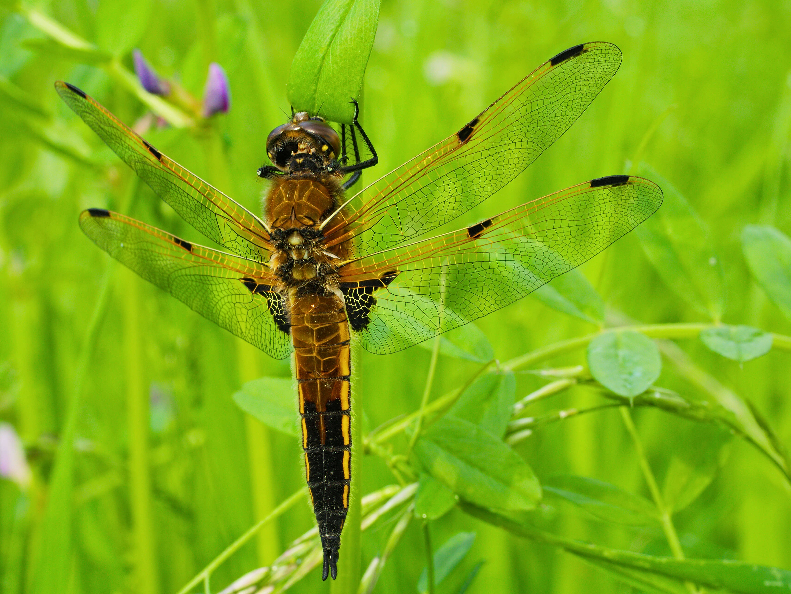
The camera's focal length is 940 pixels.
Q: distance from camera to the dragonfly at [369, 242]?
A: Approximately 9 centimeters.
